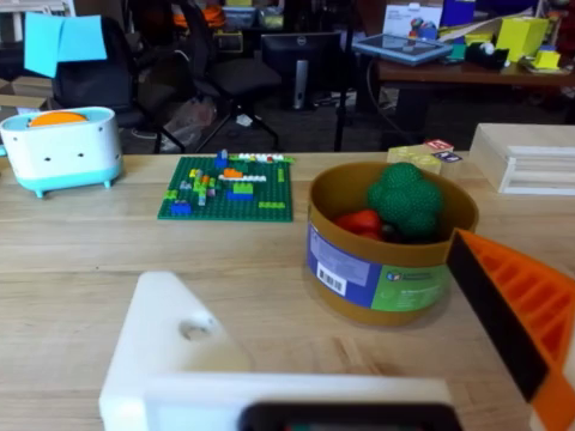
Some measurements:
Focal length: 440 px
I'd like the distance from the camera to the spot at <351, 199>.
44.5 cm
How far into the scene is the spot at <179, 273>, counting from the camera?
43.2 cm
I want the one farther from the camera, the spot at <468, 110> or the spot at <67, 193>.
The spot at <468, 110>
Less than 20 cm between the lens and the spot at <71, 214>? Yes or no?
No
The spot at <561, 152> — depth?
60.0 cm
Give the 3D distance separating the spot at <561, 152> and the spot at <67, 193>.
64.4 cm
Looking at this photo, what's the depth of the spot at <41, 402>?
30.6 cm
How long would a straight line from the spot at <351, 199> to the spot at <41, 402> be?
32.1 cm
